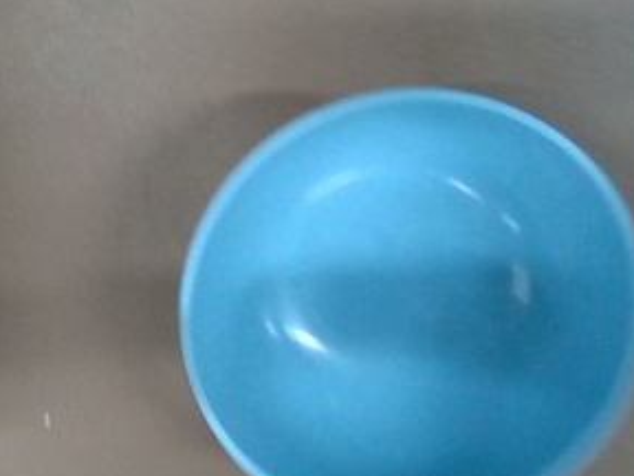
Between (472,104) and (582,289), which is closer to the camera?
(472,104)

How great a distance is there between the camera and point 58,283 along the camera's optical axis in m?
0.291

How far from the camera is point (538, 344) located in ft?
0.940

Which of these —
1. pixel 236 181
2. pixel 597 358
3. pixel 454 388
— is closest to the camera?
pixel 236 181

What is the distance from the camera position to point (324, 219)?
0.281m

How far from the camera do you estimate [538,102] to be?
292 millimetres

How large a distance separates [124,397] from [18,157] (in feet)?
0.306

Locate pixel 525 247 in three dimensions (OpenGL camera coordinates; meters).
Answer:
(0.066, -0.003, -0.284)

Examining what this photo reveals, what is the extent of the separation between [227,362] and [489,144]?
10.4cm

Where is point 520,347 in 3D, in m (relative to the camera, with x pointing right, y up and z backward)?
(0.066, -0.035, -0.289)

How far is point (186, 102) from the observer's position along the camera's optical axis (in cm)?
28.1

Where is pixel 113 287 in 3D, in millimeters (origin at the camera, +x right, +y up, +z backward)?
(-71, -17, -293)

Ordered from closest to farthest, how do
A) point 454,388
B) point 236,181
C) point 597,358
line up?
point 236,181 → point 597,358 → point 454,388

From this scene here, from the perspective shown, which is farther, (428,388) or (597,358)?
(428,388)

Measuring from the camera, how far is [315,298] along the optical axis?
0.951 feet

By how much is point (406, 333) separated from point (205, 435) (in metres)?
0.082

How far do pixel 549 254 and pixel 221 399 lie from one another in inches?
4.44

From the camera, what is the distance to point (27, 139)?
27.9cm

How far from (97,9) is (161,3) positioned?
2.1 centimetres

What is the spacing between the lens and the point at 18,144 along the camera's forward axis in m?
0.279

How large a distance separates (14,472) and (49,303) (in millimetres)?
67

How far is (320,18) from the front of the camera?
0.916ft

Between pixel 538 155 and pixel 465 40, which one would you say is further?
pixel 465 40
